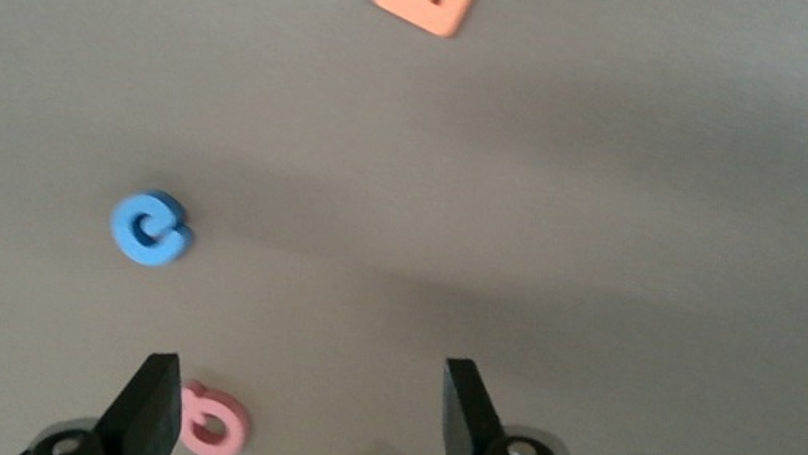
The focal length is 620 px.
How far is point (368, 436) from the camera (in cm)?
28.0
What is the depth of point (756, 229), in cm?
22.7
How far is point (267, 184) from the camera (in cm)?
25.9
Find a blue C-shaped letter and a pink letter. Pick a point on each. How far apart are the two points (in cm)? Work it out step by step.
Blue C-shaped letter: at (154, 229), depth ≈ 26.6 cm
Pink letter: at (214, 422), depth ≈ 29.0 cm
Offset across the image ≈ 9.6 cm
Depth offset = 29.0 - 26.6 = 2.4 cm
Straight-line distance = √(offset across the image² + depth offset²) = √(9.6² + 2.4²) = 9.9 cm
